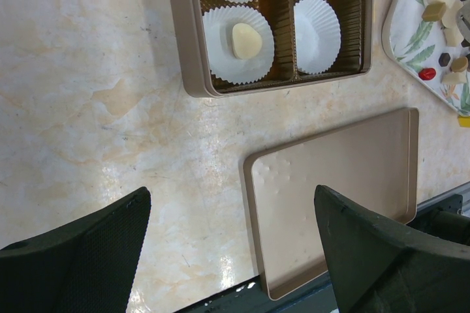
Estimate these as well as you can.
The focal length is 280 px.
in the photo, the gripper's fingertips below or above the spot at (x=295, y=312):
above
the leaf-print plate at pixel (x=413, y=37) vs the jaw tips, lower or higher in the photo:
higher
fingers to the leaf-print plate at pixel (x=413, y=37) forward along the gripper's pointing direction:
33 cm
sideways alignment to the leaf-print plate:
27 cm right
